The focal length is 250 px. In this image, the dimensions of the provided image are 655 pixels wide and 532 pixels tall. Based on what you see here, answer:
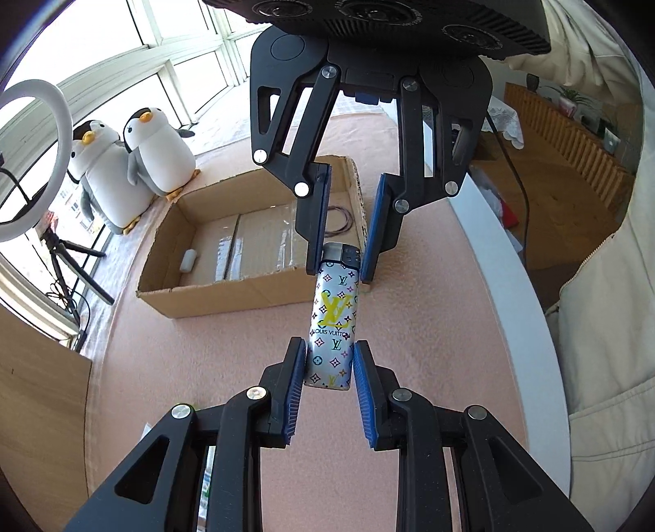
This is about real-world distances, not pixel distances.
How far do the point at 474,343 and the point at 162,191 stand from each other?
1.968 ft

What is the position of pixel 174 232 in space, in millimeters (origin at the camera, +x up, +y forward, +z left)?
(64, 308, 221)

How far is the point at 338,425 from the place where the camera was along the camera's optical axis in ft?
0.622

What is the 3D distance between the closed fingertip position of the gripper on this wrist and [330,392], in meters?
0.102

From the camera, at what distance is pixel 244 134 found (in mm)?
565

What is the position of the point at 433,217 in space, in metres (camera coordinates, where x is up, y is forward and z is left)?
(0.076, 0.295, -0.133)

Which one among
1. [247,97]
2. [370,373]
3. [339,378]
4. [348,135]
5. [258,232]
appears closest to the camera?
[370,373]

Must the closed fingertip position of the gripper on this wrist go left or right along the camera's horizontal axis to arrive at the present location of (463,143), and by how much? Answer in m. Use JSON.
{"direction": "right", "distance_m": 0.070}

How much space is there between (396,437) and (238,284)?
0.191m

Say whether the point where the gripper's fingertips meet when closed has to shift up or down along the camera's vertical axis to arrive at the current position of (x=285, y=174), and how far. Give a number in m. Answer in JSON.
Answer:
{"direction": "up", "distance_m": 0.088}

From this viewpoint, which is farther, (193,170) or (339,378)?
(193,170)

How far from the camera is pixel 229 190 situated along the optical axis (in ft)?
1.068

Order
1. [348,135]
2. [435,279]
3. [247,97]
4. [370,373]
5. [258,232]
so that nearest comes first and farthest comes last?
1. [370,373]
2. [435,279]
3. [258,232]
4. [348,135]
5. [247,97]

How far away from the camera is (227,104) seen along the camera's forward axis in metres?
0.871

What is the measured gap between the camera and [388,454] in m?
0.168

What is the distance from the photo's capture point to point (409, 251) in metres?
0.274

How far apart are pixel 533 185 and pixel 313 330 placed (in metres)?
1.442

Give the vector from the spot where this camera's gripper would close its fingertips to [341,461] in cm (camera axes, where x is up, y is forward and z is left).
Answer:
(-12.0, 4.0, -1.0)

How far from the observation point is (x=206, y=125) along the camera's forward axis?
2.400ft

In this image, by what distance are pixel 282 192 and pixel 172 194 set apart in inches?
11.98

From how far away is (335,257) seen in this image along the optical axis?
0.146 meters

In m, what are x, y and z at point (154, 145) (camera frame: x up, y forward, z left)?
(0.264, 0.360, 0.348)

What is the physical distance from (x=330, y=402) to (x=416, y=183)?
0.605ft

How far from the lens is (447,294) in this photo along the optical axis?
238 millimetres

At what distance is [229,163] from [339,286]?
477mm

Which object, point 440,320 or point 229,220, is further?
point 229,220
